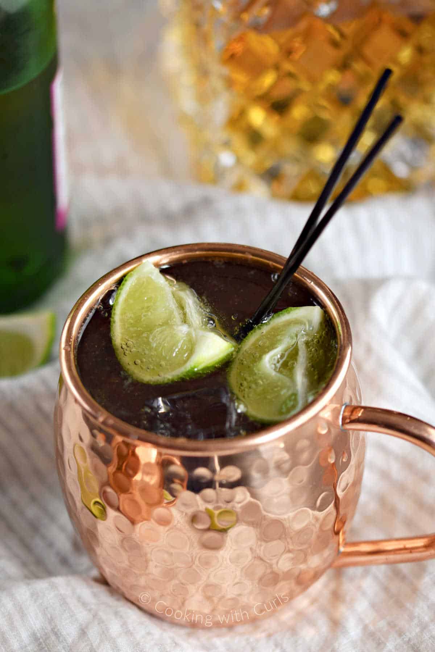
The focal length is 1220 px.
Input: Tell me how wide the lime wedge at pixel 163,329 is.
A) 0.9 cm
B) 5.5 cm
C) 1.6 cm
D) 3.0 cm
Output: D
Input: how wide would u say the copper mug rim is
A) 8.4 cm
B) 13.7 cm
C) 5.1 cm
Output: A
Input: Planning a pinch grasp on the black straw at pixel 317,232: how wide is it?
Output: 0.3 cm
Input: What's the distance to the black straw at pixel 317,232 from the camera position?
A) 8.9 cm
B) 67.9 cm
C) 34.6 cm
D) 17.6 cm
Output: C
